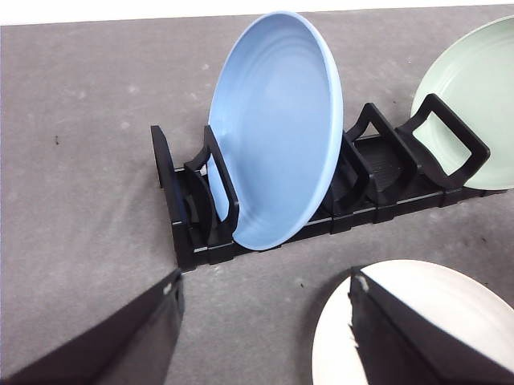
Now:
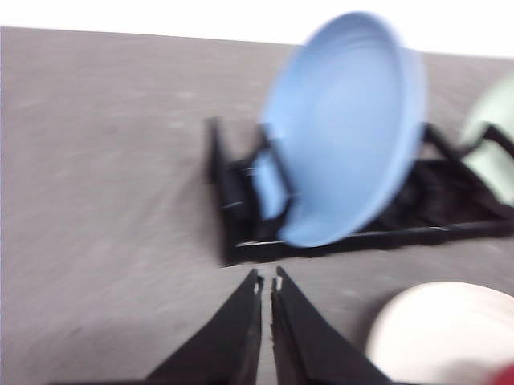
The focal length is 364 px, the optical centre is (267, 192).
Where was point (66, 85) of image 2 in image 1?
[6, 94]
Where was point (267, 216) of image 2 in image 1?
[219, 217]
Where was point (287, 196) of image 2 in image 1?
[231, 204]
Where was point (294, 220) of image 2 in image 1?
[243, 222]
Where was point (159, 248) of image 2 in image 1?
[118, 261]
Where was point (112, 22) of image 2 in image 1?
[46, 13]
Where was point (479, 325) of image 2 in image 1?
[418, 296]
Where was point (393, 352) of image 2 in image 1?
[338, 334]
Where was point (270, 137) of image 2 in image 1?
[211, 143]
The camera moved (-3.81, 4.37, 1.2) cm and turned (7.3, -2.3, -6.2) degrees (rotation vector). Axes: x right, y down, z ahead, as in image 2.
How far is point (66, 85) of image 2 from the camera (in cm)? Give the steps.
In image 1: (6, 94)
Lens distortion: small
Corrected for the turn = (6, 94) rotated by (-7.3, 2.3, 6.2) degrees = (44, 119)
Shift in y = 119 - 85 = 34 px
Pixels from centre = 119 - 192 = -73 px
Depth = (focal length * move down - pixels from centre * move ahead) / shift = (364 * 4.37 - (-73) * 1.2) / 34 = (1590.68 - (-87.6)) / 34 = 1678.28 / 34 = 49.4 cm
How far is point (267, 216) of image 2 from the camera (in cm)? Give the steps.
In image 1: (219, 217)
Lens distortion: small
Corrected for the turn = (219, 217) rotated by (-7.3, 2.3, 6.2) degrees = (228, 259)
Shift in y = 259 - 216 = 43 px
Pixels from centre = 259 - 192 = 67 px
Depth = (focal length * move down - pixels from centre * move ahead) / shift = (364 * 4.37 - 67 * 1.2) / 43 = (1590.68 - 80.4) / 43 = 1510.28 / 43 = 35.1 cm
